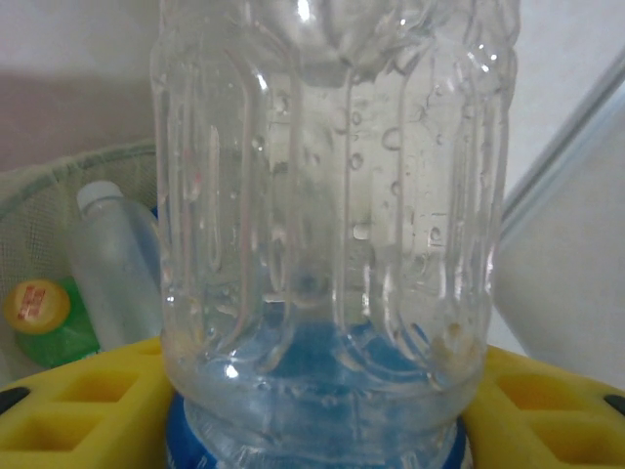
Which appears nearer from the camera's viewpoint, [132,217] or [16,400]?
[16,400]

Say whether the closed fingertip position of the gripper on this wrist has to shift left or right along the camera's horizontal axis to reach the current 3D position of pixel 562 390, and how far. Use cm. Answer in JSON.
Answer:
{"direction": "right", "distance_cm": 4.4}

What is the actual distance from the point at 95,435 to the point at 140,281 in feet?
0.63

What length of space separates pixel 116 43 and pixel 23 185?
0.14 metres

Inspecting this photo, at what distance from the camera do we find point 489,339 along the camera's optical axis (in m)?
0.63

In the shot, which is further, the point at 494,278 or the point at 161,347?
the point at 494,278

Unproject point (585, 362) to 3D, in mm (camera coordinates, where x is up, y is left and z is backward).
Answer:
(-210, -443, -611)

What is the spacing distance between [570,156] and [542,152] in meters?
0.04

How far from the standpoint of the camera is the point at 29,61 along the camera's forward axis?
29.7 cm

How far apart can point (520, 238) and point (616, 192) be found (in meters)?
0.18

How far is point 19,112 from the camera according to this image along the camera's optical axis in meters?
0.32

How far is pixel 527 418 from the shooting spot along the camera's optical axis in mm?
57

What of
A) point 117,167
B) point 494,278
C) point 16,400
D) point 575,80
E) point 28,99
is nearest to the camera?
point 16,400

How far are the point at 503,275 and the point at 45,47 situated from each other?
0.77 metres

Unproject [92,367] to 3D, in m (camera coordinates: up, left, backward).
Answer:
(-0.026, 0.042, -0.072)

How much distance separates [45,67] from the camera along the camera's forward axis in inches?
11.97

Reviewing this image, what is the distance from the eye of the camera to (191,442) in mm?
58

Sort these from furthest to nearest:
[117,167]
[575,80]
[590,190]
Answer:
[590,190] > [575,80] > [117,167]

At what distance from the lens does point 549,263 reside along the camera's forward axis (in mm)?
658

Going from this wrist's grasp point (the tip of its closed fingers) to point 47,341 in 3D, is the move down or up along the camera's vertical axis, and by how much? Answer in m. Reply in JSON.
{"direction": "down", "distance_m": 0.037}

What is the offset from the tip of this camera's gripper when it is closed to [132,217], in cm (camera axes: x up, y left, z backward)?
(4.0, 12.2, -16.1)

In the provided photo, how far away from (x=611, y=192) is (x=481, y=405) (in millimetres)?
653

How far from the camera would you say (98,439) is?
54mm

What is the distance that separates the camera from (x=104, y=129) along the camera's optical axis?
1.169ft

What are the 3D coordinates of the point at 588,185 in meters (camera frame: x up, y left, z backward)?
(0.074, -0.433, -0.591)

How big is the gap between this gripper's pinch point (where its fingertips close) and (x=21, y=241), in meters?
0.22
